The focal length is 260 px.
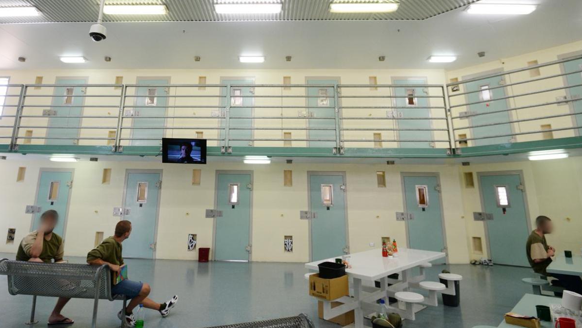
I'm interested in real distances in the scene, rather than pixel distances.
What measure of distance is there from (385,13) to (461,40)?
7.46 feet

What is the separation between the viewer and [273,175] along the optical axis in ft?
22.3

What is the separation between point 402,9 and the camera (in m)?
5.14

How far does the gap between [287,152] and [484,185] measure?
17.3ft

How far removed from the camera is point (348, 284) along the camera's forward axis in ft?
9.73

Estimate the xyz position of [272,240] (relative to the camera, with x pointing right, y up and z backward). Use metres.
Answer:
(-0.47, -1.95, -6.56)

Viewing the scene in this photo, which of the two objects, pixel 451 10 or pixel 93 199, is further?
pixel 93 199

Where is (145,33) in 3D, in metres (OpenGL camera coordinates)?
(-3.38, 3.02, -5.84)

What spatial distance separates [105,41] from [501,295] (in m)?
9.51

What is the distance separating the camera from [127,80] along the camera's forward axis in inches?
288

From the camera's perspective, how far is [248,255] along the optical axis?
256 inches

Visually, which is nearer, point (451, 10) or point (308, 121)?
point (451, 10)

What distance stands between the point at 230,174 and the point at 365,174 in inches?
142

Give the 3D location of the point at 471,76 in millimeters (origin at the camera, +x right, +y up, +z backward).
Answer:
(4970, 2411, -7136)

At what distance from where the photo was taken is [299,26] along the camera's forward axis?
5.63 m

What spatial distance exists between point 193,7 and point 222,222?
4894 mm

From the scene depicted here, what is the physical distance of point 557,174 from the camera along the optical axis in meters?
5.96

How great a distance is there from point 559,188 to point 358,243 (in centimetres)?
466

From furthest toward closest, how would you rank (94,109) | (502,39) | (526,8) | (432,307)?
(94,109) > (502,39) > (526,8) > (432,307)

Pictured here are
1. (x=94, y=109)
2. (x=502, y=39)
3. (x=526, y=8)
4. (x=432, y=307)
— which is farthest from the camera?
(x=94, y=109)

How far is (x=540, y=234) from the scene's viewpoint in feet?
13.0

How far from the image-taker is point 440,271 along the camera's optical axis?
5692mm

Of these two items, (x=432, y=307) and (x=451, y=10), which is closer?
(x=432, y=307)
